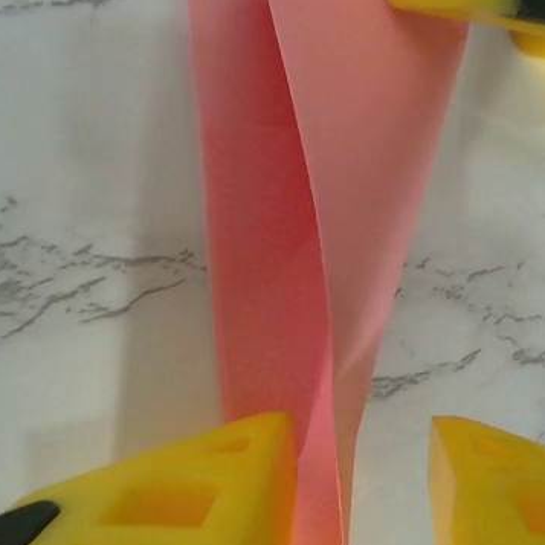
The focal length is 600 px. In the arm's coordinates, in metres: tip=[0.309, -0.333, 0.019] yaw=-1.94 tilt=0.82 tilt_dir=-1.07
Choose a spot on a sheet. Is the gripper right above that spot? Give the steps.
Sheet: pixel (327, 125)
Where the gripper would land: (345, 440)
Gap right in the picture ≈ -0.009 m
Gap up in the picture ≈ 0.050 m
Picture right, in the arm's axes = (cos(yaw), sin(yaw)) = (cos(-1.94), sin(-1.94)) = (-0.361, -0.933)
Picture up, in the arm's axes = (-sin(yaw), cos(yaw)) = (0.933, -0.361)
Move = gap right × picture right + gap up × picture up = -0.009 × (-0.361, -0.933) + 0.050 × (0.933, -0.361) = (0.050, -0.010) m
New position = tip + move = (0.309, -0.333) + (0.050, -0.010) = (0.359, -0.343) m
Length of the move = √(0.050² + (-0.010)²) = 0.051 m
Lined up (within 0.02 m)? 0.051 ≥ 0.02, so no
